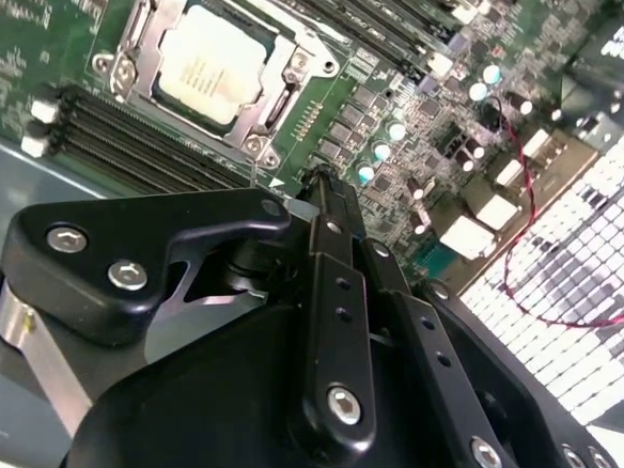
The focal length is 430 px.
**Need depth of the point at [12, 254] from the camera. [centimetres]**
Roughly 6.9 cm

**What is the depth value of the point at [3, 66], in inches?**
Roughly 7.9 in

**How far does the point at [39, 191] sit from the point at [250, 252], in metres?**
Roughly 0.159 m

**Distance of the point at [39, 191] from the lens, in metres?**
Roughly 0.207 m

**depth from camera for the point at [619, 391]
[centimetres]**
Roughly 34.1 cm

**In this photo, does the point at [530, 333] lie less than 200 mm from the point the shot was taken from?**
No

